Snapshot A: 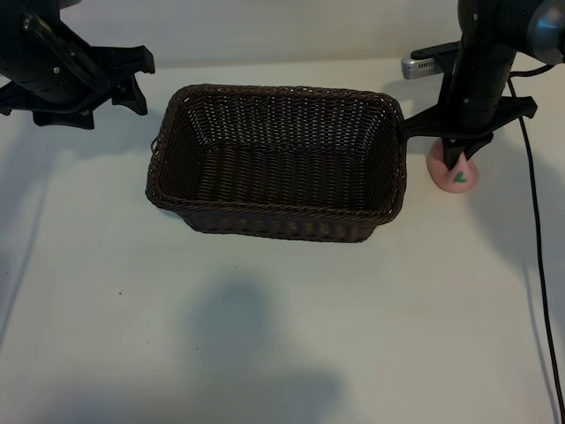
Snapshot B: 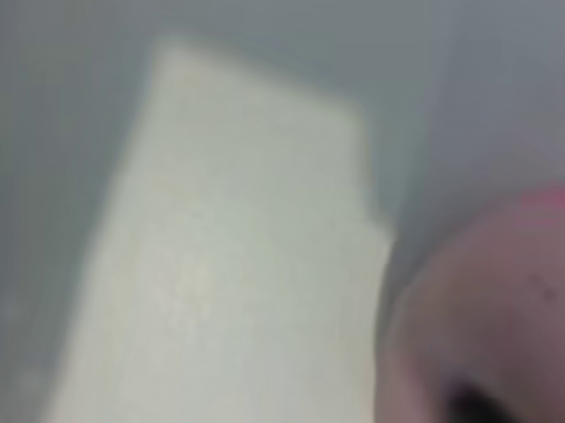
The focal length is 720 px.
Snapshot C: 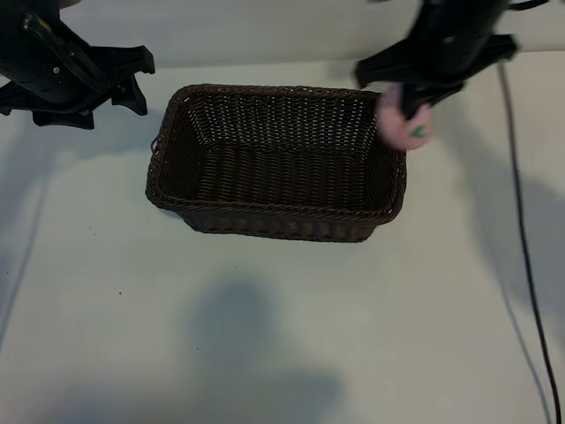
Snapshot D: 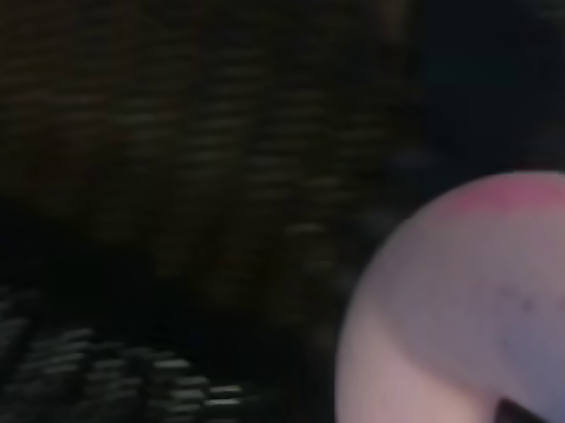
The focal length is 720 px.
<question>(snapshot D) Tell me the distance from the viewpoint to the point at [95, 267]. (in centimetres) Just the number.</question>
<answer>24</answer>
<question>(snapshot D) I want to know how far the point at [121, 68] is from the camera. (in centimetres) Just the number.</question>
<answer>24</answer>
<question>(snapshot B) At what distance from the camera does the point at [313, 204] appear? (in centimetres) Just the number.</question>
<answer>10</answer>
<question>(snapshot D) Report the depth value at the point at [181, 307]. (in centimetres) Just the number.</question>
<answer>24</answer>
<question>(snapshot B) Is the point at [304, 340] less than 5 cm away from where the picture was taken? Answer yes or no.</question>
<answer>no</answer>
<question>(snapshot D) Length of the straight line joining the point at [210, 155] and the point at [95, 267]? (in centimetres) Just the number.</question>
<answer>6</answer>
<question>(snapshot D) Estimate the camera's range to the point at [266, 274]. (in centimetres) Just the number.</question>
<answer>24</answer>
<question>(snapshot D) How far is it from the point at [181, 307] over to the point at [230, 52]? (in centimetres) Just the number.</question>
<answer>9</answer>
